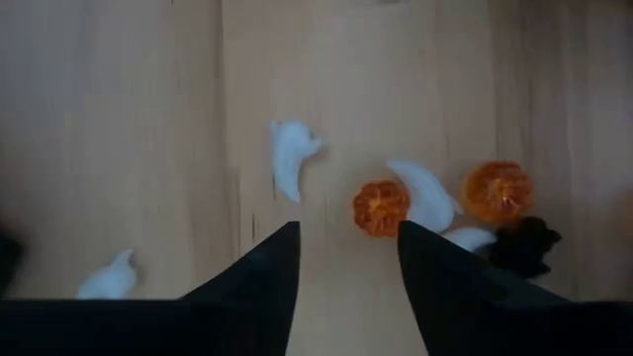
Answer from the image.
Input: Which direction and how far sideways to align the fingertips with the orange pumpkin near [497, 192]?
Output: Right: 58mm.
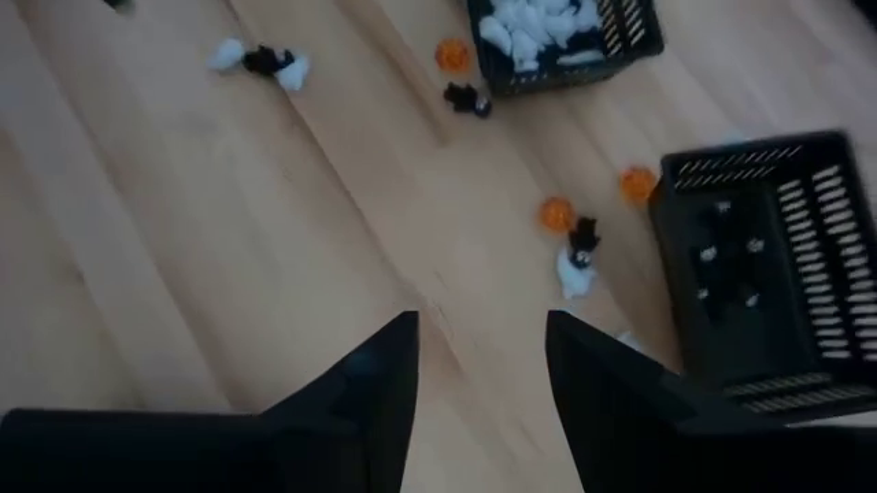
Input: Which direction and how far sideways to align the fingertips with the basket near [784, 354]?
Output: Right: 212mm.
